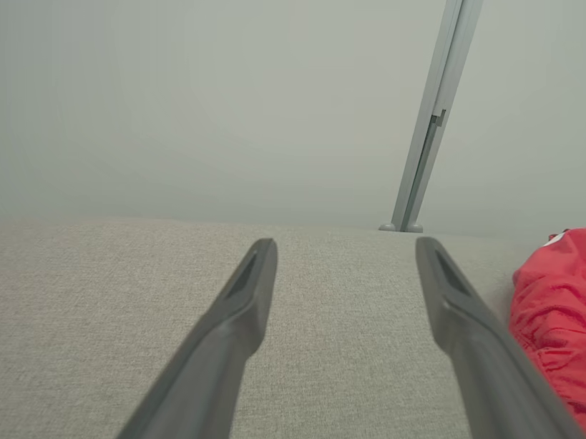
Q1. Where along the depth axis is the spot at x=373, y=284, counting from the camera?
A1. Around 335 mm

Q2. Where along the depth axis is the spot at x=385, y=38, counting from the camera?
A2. Around 604 mm

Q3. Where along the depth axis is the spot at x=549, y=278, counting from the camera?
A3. Around 253 mm

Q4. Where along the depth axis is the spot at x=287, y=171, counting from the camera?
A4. Around 708 mm

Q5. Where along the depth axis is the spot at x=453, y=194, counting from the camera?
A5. Around 759 mm

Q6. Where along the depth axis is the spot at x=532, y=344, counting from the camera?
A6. Around 231 mm

